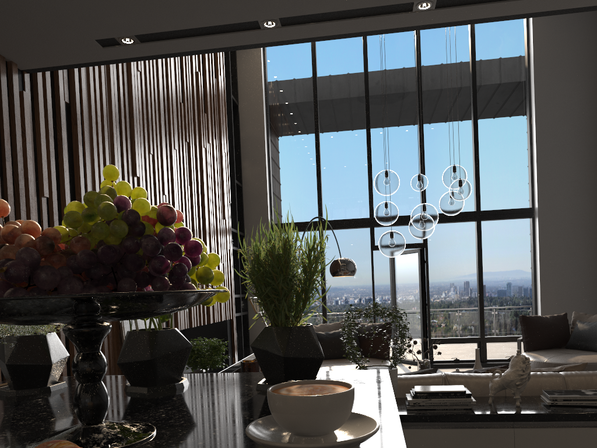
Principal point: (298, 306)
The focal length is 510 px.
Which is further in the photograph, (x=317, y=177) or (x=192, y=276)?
(x=317, y=177)

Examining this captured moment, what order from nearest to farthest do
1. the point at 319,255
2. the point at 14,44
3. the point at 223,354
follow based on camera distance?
the point at 319,255
the point at 14,44
the point at 223,354

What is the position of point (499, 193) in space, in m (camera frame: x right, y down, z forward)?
(3.28, -1.84, 8.31)

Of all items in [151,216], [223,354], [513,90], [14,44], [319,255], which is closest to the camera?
[151,216]

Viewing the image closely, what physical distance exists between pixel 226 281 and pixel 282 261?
5.99m

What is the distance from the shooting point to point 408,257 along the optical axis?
8.80m

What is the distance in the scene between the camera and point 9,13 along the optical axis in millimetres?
2309

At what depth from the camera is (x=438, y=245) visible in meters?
8.47

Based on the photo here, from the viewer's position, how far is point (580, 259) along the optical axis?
792 centimetres

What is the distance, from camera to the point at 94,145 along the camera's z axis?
3.57 metres

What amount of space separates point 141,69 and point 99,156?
125 centimetres

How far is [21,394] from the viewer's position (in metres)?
1.00

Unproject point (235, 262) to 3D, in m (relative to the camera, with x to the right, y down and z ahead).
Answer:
(-1.01, -0.71, 8.17)

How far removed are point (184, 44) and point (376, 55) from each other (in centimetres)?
675

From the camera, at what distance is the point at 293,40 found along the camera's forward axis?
2668mm

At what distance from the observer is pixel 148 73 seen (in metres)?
4.53

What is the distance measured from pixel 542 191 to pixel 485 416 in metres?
6.62

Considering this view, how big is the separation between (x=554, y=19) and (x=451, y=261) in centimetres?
396

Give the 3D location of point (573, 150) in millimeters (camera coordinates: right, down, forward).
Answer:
(4253, -2412, 7879)

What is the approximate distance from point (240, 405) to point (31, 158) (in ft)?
8.85

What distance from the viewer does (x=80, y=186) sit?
3358 millimetres

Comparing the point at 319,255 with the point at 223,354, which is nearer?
the point at 319,255

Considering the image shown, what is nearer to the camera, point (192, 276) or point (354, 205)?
point (192, 276)
